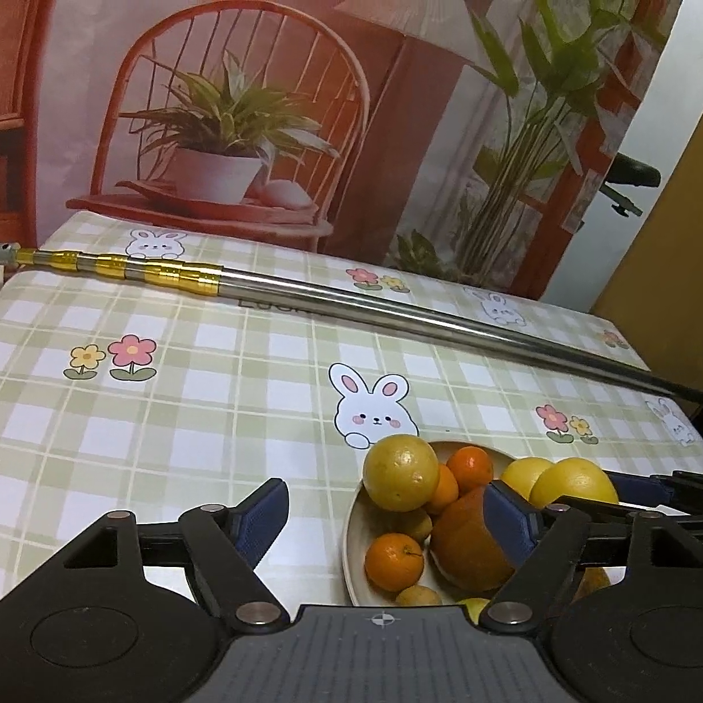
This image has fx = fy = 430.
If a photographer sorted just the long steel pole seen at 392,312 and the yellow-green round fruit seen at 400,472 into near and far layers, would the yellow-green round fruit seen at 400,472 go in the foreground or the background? the foreground
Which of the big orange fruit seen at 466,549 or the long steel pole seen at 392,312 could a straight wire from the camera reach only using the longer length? the long steel pole
